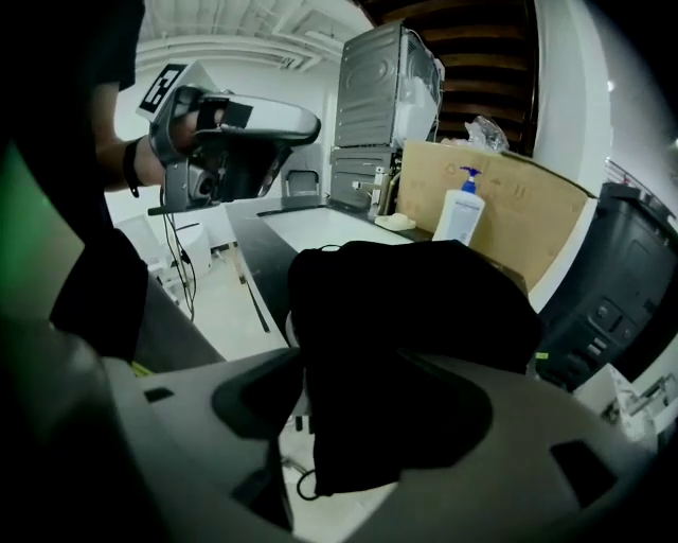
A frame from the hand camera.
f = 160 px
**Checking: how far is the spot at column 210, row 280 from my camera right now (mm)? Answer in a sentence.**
The distance between the lens and the spot at column 210, row 280 is 1424 mm.

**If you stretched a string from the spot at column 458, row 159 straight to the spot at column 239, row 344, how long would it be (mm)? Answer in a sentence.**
The estimated distance from the spot at column 239, row 344 to the spot at column 458, row 159 is 1413 mm.

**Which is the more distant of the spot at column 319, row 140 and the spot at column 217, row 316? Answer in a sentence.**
Checking the spot at column 319, row 140 against the spot at column 217, row 316, the farther from the camera turns out to be the spot at column 319, row 140.

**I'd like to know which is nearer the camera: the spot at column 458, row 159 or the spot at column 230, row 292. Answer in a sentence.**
Comparing the spot at column 458, row 159 with the spot at column 230, row 292, the nearer to the camera is the spot at column 458, row 159.

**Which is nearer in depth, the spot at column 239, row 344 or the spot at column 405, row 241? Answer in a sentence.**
In the depth comparison of the spot at column 239, row 344 and the spot at column 405, row 241, the closer one is the spot at column 405, row 241.

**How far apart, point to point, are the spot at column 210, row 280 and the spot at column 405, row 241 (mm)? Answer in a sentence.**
The Euclidean distance from the spot at column 210, row 280 to the spot at column 405, row 241 measures 1911 mm.

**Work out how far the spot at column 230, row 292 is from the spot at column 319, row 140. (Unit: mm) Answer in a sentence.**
Going straight from the spot at column 230, row 292 to the spot at column 319, row 140 covers 2434 mm.

